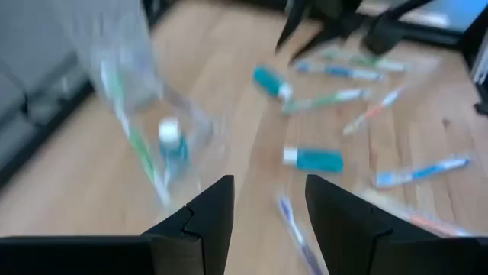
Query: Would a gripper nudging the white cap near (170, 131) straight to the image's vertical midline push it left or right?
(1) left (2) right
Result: 2
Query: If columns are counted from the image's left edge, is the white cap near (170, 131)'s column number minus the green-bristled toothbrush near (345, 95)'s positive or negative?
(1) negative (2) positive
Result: 1
